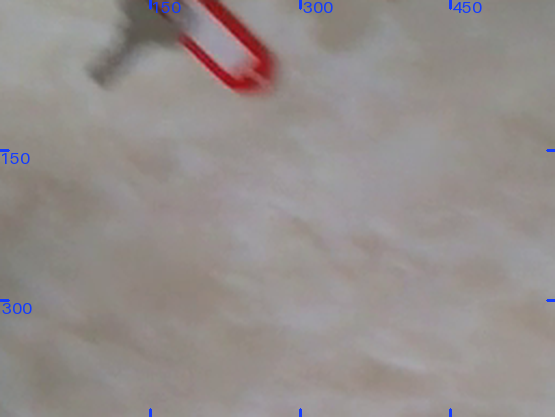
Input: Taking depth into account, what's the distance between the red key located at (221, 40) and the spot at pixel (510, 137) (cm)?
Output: 11.5 centimeters
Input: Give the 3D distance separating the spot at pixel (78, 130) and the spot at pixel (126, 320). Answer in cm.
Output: 10.8 centimeters
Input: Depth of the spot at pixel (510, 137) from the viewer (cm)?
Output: 32.4 centimeters
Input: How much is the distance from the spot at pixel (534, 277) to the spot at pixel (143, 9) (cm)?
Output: 19.4 centimeters
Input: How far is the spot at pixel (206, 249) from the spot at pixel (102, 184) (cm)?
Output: 5.2 centimeters
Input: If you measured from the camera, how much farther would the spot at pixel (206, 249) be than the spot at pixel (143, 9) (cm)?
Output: 6.6 centimeters
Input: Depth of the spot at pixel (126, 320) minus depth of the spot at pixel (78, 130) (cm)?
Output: 6.6 centimeters
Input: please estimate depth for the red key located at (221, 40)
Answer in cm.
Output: 32.0 centimeters
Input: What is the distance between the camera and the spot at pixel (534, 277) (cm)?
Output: 36.5 centimeters
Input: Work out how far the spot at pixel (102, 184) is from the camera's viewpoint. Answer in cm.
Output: 37.3 centimeters
